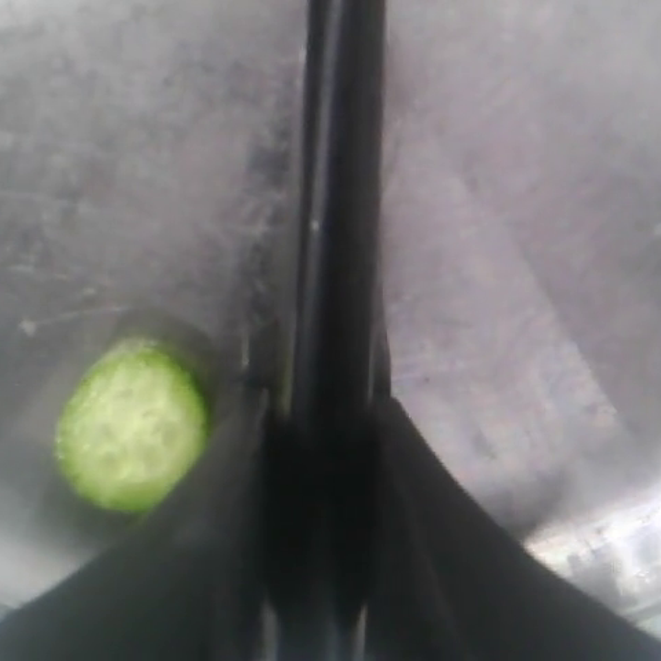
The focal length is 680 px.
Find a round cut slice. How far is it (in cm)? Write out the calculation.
Pixel: (130, 427)
Endpoints: (79, 496), (189, 354)
Span in the image = √((189 − 79)² + (496 − 354)²) = 180 px
Real span ≈ 2.9 cm
Depth = focal length × real span ÷ span in the image = 680 × 2.9 ÷ 180 = 11.0 cm
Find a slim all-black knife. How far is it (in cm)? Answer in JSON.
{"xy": [331, 207], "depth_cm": 10.4}
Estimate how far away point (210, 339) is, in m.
0.114
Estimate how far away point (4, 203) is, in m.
0.108
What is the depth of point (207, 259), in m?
0.111
